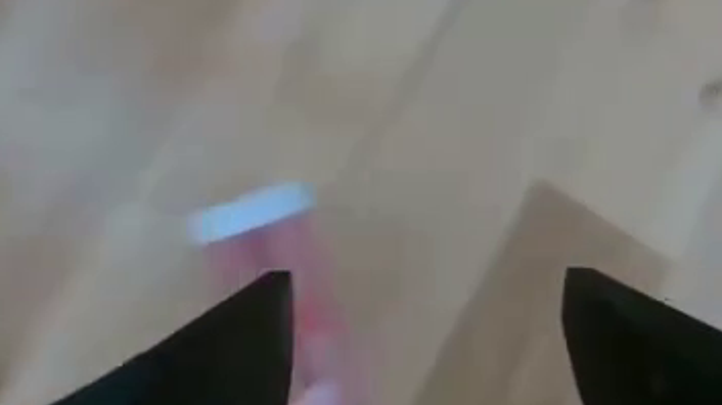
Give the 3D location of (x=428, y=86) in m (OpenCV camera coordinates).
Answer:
(0.018, -0.030, 0.170)

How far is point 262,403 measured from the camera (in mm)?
87

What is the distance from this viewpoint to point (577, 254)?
0.176m

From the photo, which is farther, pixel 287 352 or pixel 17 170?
pixel 17 170

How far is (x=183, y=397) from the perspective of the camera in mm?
66

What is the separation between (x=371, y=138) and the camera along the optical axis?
0.552 ft

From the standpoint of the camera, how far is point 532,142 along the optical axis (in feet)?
0.571

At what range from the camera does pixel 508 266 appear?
0.174m

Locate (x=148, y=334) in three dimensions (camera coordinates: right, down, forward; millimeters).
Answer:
(-51, 32, 162)

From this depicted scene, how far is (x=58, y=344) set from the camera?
0.523ft

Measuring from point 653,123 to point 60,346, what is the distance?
0.163 metres

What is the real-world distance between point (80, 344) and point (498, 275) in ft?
0.344

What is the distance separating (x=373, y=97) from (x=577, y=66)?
0.056 metres

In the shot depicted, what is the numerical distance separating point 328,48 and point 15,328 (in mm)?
101

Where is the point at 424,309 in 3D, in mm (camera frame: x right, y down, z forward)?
(16, 28, 171)

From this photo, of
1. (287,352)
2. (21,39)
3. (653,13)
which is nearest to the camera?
(287,352)

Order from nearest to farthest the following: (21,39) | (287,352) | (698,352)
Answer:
(698,352), (287,352), (21,39)

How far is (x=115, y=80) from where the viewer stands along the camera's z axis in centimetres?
15.9

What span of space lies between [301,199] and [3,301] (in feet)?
0.243

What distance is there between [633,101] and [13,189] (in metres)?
0.159

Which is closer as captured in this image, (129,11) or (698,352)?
(698,352)

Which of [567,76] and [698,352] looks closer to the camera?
[698,352]

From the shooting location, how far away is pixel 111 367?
161 millimetres
